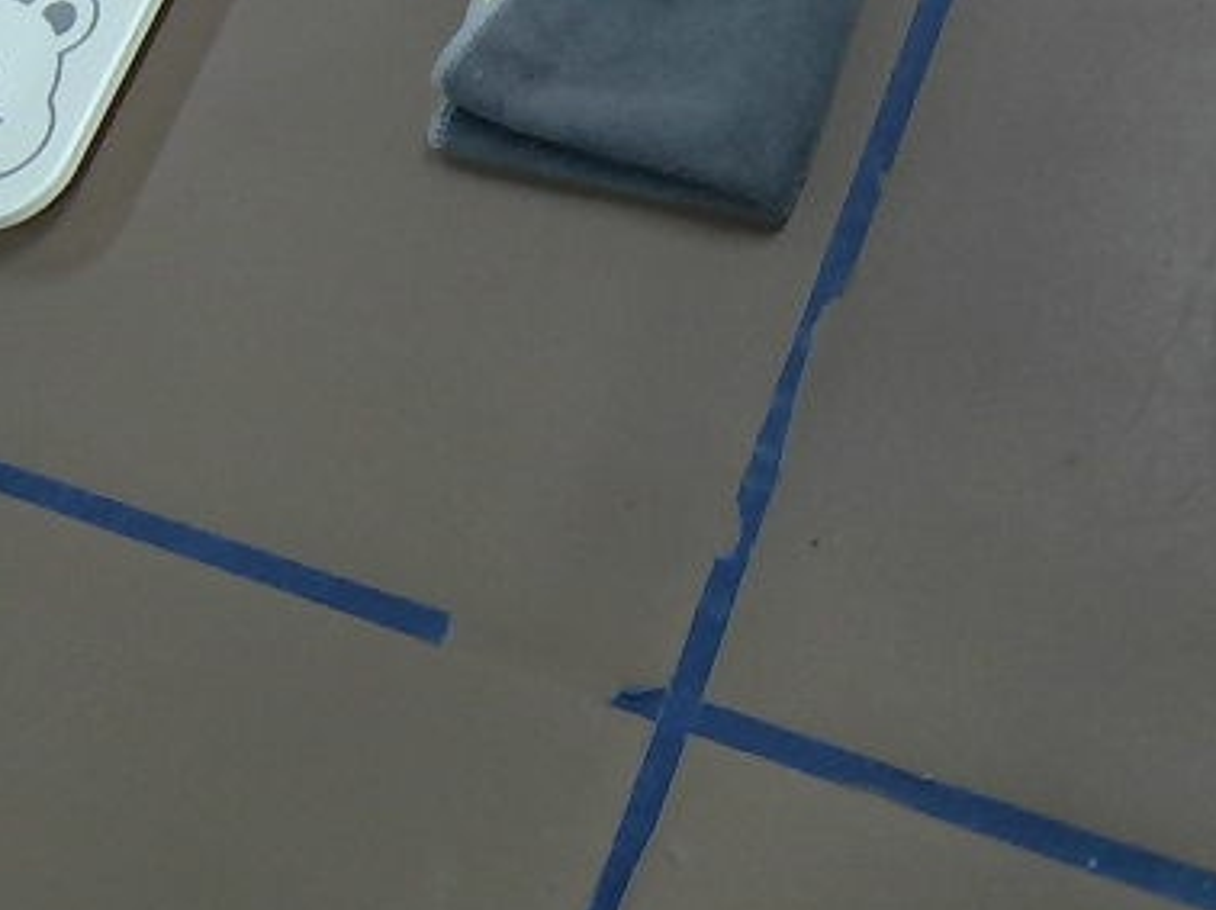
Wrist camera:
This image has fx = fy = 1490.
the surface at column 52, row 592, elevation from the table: 0 cm
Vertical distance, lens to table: 40 cm
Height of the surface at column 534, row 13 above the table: 2 cm
